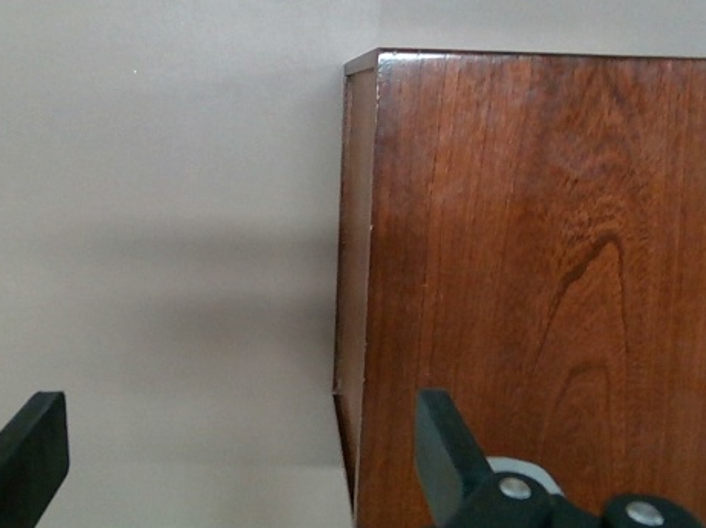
Give me the range from the camera to the wooden box located at (552, 227). In inches, please.
=> 15.0 in
Which way must you shift to be aligned with the wooden box located at (552, 227): left or right?
=> Right
Which direction, up or down in its own view, must the hand go to point right at the wooden box located at (552, 227)?
=> Up
